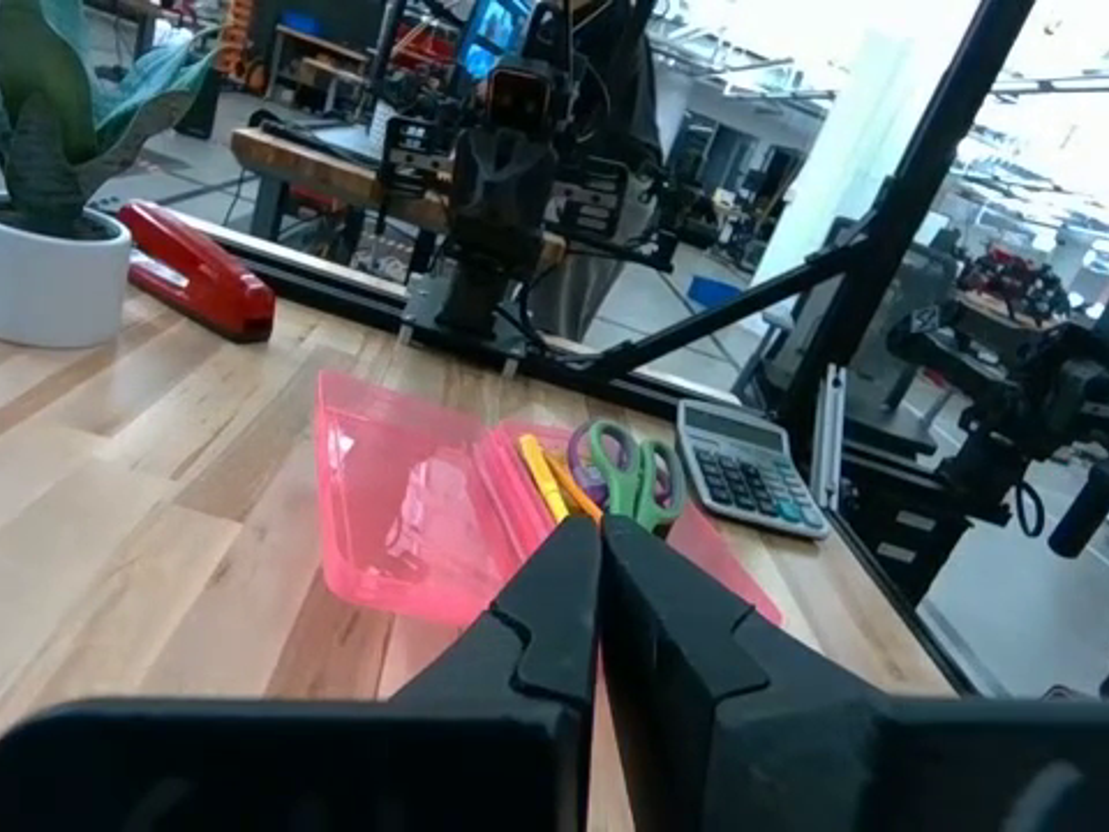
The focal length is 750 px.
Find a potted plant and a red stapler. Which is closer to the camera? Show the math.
Potted plant: pixel (40, 255), depth ≈ 46.2 cm
Red stapler: pixel (190, 276), depth ≈ 61.1 cm
Comparison: 46.2 < 61.1
Answer: potted plant
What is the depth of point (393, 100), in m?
1.891
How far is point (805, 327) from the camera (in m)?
0.815
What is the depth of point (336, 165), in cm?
171.0
